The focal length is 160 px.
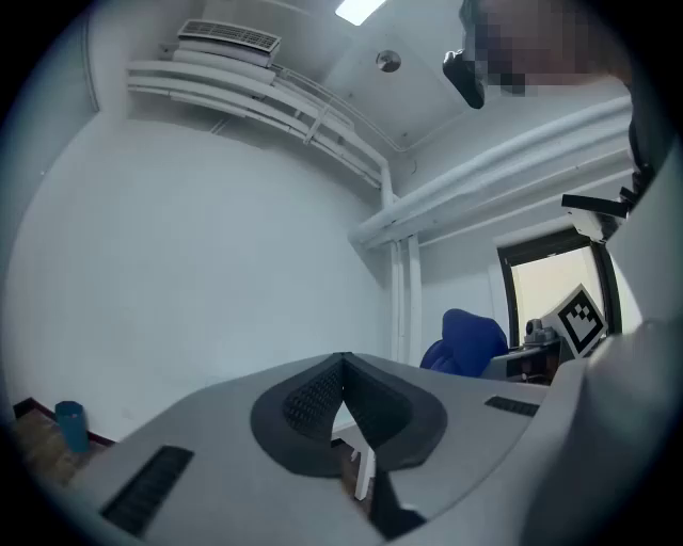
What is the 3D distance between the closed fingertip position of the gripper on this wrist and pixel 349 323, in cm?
130.3

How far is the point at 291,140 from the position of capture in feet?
4.625

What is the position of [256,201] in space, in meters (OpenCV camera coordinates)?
(-0.648, -0.561, 1.095)

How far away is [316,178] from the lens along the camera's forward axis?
58.60 inches

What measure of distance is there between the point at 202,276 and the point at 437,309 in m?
1.655

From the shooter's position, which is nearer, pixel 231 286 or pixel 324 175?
pixel 231 286

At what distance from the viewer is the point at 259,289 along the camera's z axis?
0.999m

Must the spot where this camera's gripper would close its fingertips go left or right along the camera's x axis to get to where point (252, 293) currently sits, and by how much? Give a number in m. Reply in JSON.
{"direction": "left", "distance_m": 0.584}

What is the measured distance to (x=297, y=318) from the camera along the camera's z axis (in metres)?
1.107

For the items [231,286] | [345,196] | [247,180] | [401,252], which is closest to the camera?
[231,286]

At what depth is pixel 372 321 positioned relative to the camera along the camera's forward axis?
1.520m

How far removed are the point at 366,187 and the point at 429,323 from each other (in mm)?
1771

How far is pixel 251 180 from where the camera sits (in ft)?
3.584

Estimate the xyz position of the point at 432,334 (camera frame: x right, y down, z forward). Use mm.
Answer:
(724, 479, 1127)

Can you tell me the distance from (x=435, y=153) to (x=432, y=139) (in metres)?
0.247

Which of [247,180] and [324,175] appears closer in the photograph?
[247,180]

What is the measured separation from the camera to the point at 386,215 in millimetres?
1178

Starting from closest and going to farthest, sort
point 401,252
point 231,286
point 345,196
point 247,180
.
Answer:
point 231,286, point 247,180, point 401,252, point 345,196

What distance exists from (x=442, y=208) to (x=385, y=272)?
92.5cm

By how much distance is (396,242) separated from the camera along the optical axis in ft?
4.696

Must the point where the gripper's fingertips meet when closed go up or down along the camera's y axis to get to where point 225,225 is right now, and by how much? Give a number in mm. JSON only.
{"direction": "up", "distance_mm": 382}

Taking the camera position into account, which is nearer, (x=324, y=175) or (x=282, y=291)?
(x=282, y=291)

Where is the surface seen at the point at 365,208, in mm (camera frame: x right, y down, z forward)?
(292, -779, 1825)

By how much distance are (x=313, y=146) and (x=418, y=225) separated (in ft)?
4.891

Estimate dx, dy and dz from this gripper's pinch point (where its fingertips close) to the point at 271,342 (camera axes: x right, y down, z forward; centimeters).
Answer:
(-46.6, 40.5, 85.9)

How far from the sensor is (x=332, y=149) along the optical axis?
1.297m

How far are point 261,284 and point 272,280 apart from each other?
0.077 m
